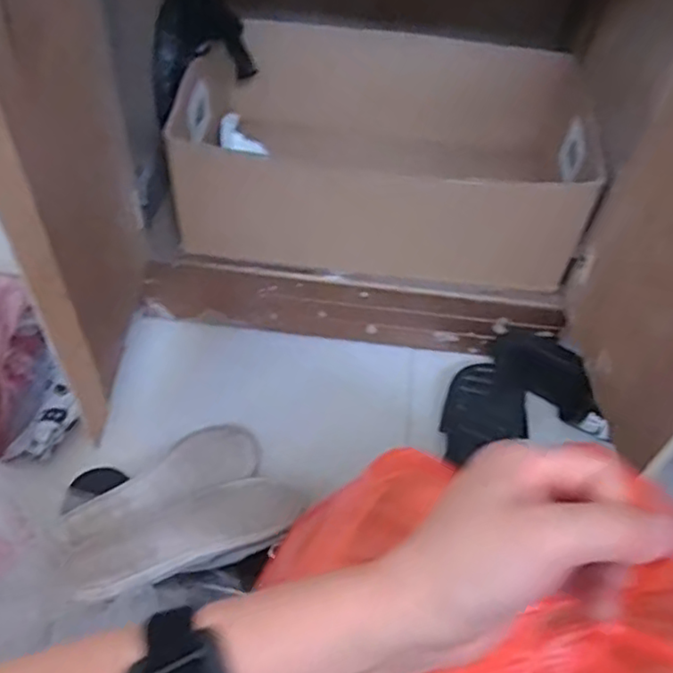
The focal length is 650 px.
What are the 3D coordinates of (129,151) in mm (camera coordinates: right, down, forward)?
(-239, -214, 756)

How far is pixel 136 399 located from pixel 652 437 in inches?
24.49

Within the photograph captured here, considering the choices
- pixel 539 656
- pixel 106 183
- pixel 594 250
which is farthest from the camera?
pixel 594 250

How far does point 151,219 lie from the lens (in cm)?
88.8

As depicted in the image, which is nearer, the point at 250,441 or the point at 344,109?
the point at 250,441

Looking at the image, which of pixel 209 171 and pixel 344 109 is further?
pixel 344 109

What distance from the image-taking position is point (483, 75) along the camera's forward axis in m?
0.971

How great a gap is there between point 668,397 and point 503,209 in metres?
0.377

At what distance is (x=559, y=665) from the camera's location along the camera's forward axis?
12.50 inches

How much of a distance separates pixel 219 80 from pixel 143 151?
0.225 m

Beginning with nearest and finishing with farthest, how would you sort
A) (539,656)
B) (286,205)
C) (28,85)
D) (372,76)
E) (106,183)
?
1. (539,656)
2. (28,85)
3. (106,183)
4. (286,205)
5. (372,76)

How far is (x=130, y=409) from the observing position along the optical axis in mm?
864

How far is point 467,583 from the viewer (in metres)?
0.239

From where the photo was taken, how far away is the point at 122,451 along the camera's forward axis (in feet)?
2.754

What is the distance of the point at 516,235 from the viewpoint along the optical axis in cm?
91.5

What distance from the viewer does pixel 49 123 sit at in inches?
20.72

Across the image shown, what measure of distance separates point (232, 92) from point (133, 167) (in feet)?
0.914

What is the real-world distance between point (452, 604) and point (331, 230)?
27.96 inches

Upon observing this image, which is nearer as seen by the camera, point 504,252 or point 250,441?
point 250,441

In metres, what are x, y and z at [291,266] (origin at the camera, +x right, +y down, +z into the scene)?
(-0.061, -0.095, 0.881)

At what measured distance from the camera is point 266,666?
0.793 feet

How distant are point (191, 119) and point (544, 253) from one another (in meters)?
0.511

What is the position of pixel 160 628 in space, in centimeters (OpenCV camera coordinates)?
(-6.8, 11.3, 25.1)
